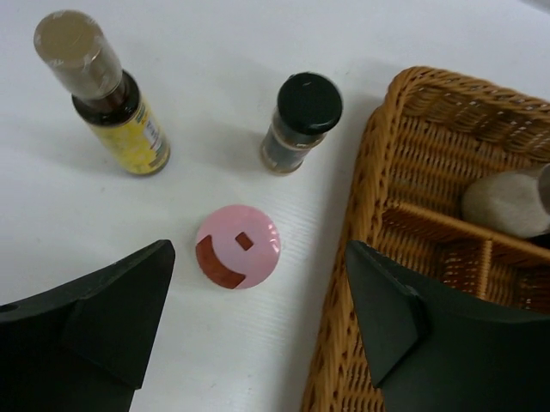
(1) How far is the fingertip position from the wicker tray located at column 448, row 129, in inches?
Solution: 10.7 in
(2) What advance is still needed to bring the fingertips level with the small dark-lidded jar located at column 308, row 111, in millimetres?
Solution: 92 mm
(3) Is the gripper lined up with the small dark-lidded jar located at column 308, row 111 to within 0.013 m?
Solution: no
